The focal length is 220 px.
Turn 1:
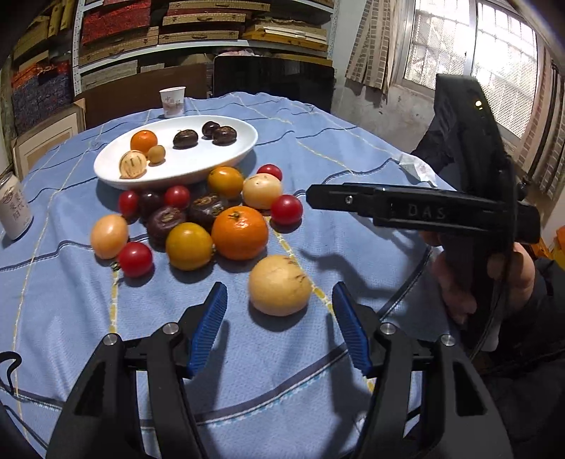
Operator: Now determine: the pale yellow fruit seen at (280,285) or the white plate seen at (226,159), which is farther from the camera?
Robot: white plate
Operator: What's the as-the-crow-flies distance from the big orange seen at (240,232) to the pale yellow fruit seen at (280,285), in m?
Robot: 0.053
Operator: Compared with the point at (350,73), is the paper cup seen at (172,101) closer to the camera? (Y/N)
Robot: Y
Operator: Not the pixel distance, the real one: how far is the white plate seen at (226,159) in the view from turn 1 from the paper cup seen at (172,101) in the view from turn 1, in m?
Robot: 0.407
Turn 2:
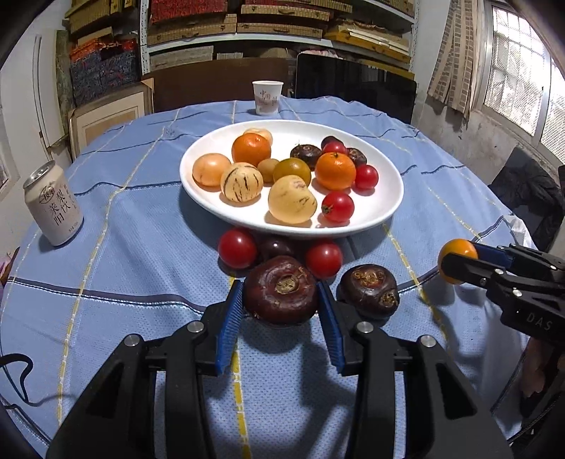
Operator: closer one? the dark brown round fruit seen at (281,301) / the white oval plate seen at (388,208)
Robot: dark brown round fruit
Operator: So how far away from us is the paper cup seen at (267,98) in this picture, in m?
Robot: 0.428
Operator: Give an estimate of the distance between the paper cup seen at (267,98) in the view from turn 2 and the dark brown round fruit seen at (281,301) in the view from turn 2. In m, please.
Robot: 0.470
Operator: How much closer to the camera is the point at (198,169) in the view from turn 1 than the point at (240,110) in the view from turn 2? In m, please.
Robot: 0.286
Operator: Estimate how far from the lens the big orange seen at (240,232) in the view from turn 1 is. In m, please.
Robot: 0.155
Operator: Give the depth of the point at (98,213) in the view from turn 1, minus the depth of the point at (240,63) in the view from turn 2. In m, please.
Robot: -0.772
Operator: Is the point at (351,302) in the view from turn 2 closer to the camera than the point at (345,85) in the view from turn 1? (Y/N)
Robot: Y
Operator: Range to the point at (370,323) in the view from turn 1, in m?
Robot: 0.079
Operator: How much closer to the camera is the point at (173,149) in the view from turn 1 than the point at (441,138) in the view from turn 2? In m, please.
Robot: 0.875
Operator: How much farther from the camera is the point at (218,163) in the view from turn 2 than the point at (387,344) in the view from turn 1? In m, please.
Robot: 0.141
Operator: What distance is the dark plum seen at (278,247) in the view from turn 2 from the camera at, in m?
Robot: 0.150
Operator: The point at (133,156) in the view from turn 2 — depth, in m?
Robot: 0.304
